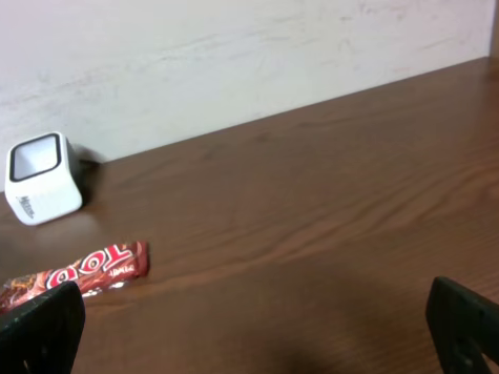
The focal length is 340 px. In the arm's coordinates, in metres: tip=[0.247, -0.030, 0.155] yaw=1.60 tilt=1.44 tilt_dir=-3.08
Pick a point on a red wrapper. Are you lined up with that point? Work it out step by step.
Red wrapper: pixel (115, 264)
Where the gripper would land if lowered vertically: below the image
Gap right in the image ≈ -0.171 m
Gap up in the image ≈ 0.184 m
Image right, in the arm's axes = (cos(yaw), sin(yaw)) = (cos(1.60), sin(1.60)) = (-0.029, 1.000)
Image up, in the arm's axes = (-sin(yaw), cos(yaw)) = (-1.000, -0.029)
Move = gap right · image right + gap up · image up = -0.171 · (-0.029, 1.000) + 0.184 · (-1.000, -0.029) = (-0.179, -0.176) m
Target = tip + move = (0.247, -0.030) + (-0.179, -0.176) = (0.068, -0.206) m
Distance to move = √((-0.179)² + (-0.176)²) = 0.251 m
Lined up (within 0.02 m)? 0.251 ≥ 0.02, so no
